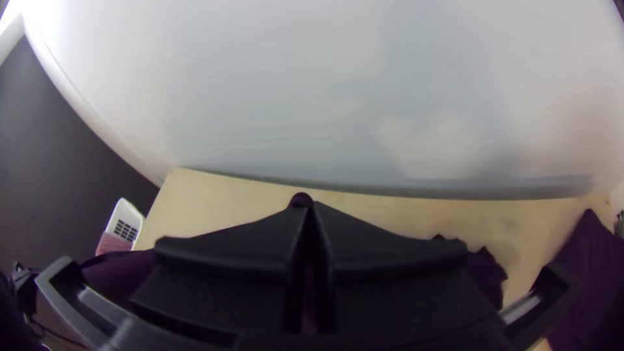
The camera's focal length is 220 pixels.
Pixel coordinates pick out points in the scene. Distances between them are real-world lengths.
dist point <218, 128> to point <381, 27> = 13.3in.
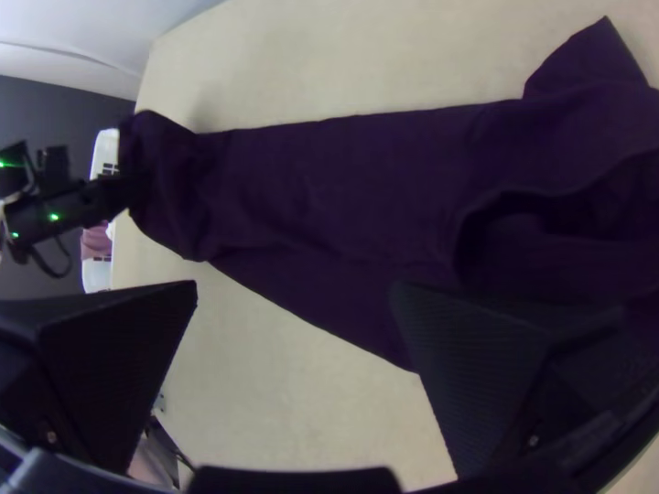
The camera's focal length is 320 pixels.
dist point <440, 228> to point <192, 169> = 10.5in.
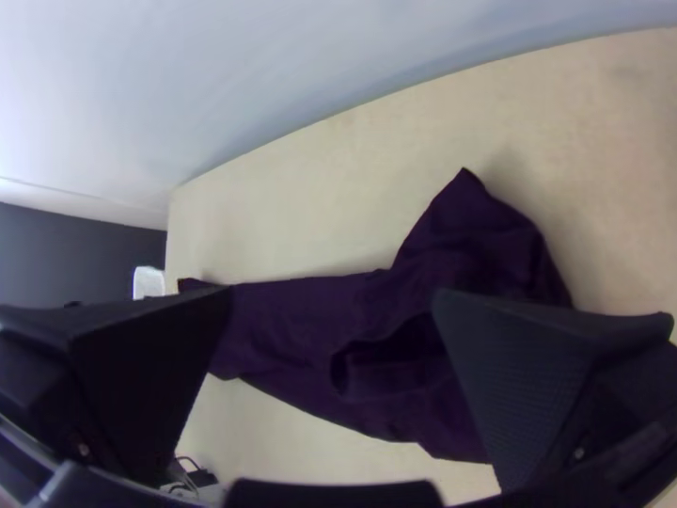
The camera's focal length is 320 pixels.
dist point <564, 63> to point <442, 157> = 5.7in.
